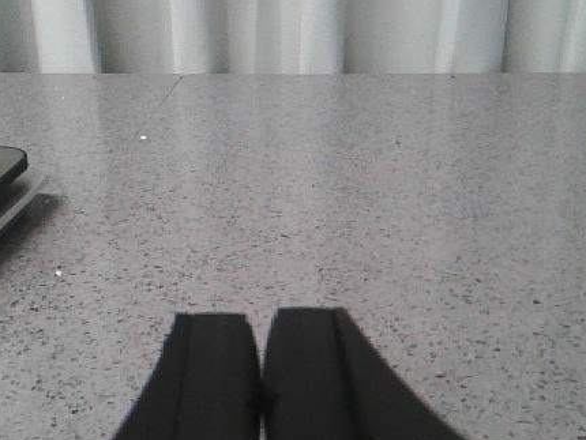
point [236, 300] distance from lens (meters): 0.307
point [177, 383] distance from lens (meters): 0.086
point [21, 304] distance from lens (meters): 0.301
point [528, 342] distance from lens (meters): 0.285
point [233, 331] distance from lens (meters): 0.100
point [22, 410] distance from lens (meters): 0.242
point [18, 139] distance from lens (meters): 0.502
